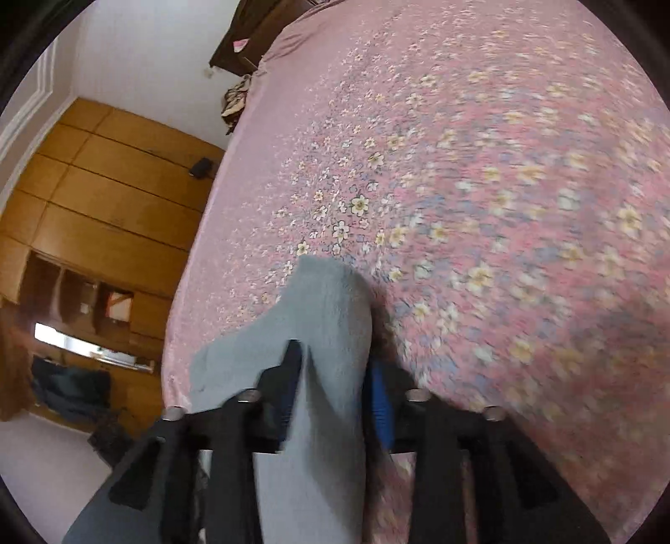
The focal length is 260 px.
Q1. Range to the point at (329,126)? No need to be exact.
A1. The camera is 24 cm from the point at (329,126).

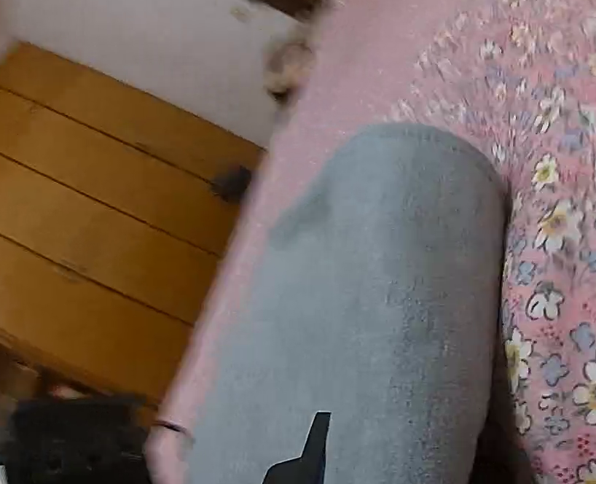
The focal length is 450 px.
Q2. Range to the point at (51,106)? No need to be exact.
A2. The camera is 248 cm from the point at (51,106).

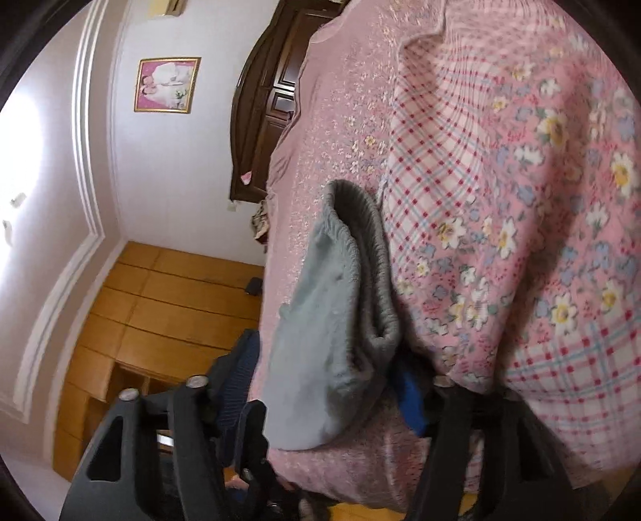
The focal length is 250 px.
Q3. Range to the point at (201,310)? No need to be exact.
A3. The camera is 259 cm from the point at (201,310).

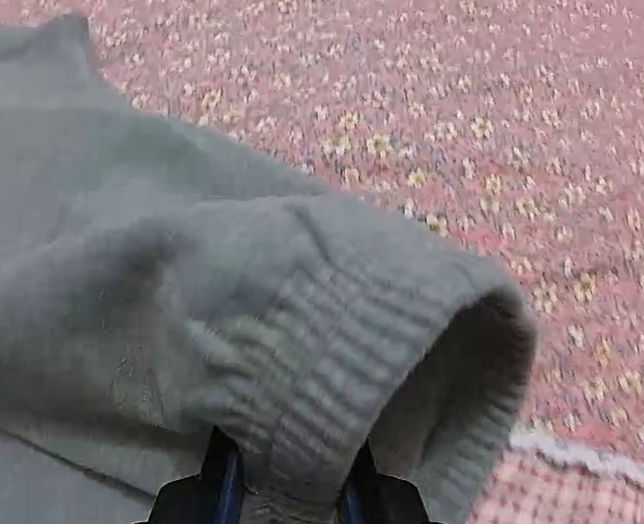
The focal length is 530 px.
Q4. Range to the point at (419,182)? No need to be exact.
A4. The camera is 25 cm from the point at (419,182).

